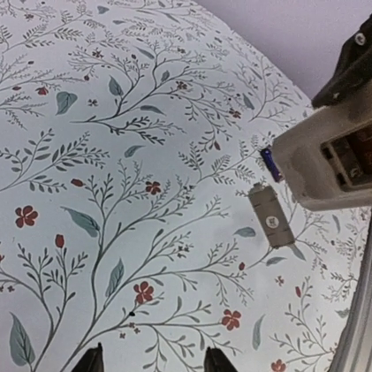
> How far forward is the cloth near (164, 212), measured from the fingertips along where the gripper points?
15.3 centimetres
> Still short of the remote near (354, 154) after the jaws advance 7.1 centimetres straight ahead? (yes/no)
no
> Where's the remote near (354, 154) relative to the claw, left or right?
right
